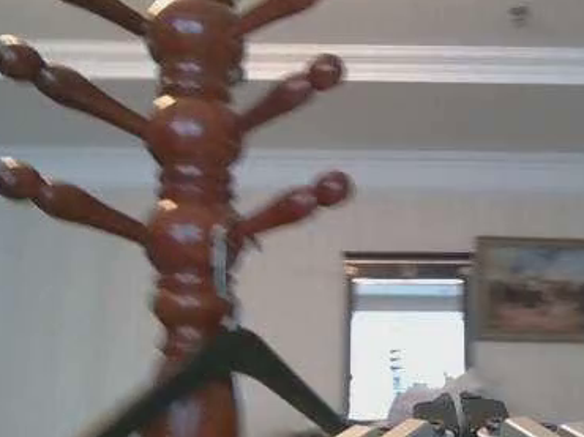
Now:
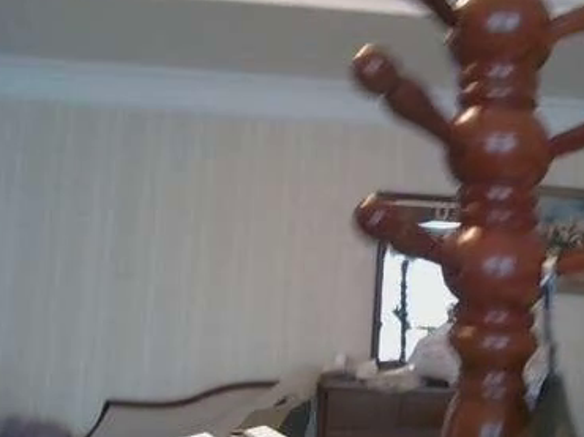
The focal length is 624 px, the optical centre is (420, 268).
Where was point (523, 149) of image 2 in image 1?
[206, 131]
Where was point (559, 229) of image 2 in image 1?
[527, 279]
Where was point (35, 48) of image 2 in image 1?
[16, 136]
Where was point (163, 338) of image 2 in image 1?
hidden
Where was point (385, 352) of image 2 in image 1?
[359, 411]
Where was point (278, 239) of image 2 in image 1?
[250, 303]
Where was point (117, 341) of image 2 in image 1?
[93, 413]
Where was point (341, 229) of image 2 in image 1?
[311, 291]
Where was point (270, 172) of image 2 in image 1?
hidden
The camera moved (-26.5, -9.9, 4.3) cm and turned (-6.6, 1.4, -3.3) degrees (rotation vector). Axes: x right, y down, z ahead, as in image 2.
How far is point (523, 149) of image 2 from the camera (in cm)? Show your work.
Same point in image 1: (206, 131)
Lens distortion: small
Without the rotation = (206, 131) rotated by (6.6, -1.4, 3.3) degrees = (192, 39)
Disparity in x = 192 - 523 = -331 px
Pixels from centre = 192 - 420 = -228 px
Depth = (focal length · move right - pixels from centre · move ahead) / disparity = (624 · (-26.5) - (-228) · 4.3) / (-331) = (-16536 - (-980.4)) / (-331) = -15555.6 / (-331) = 47.0 cm
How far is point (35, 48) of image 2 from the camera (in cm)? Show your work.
Same point in image 1: (16, 136)
Lens distortion: small
Without the rotation = (16, 136) rotated by (6.6, -1.4, 3.3) degrees = (-10, 31)
Disparity in x = -10 - 35 = -45 px
Pixels from centre = -10 - 420 = -430 px
Depth = (focal length · move right - pixels from centre · move ahead) / disparity = (624 · (-26.5) - (-430) · 4.3) / (-45) = (-16536 - (-1849)) / (-45) = -14687 / (-45) = 326.4 cm
